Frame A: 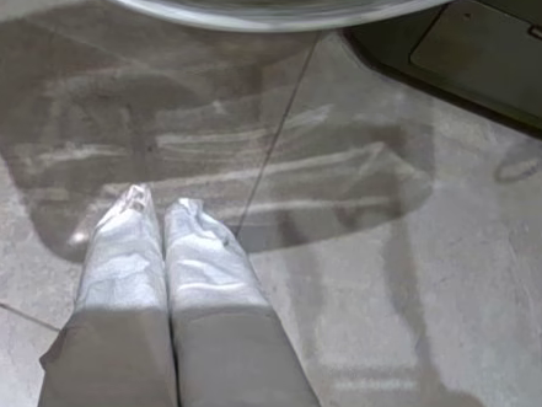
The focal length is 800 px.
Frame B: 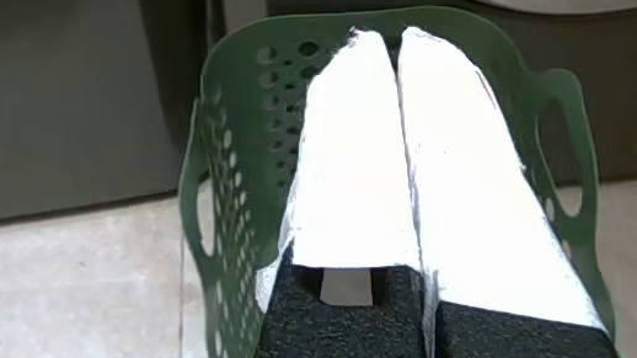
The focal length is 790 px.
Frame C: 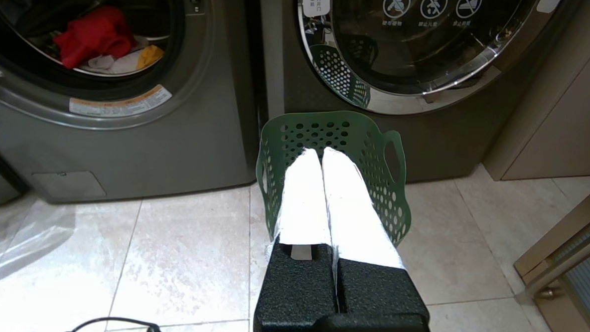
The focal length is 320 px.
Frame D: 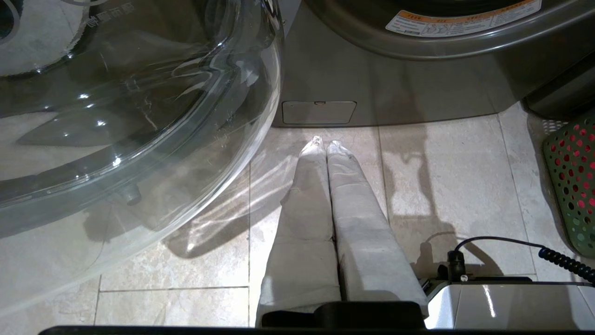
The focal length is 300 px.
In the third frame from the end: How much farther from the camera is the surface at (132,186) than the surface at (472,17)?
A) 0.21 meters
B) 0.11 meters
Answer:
A
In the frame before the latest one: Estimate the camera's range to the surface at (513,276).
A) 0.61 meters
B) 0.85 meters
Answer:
B
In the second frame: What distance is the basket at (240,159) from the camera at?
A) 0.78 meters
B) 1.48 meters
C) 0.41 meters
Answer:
A
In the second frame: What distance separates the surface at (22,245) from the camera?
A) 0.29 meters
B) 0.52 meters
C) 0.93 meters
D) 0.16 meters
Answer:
C
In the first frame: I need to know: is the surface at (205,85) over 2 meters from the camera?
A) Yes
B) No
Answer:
B
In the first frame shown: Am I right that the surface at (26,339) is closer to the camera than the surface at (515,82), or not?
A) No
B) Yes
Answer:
B
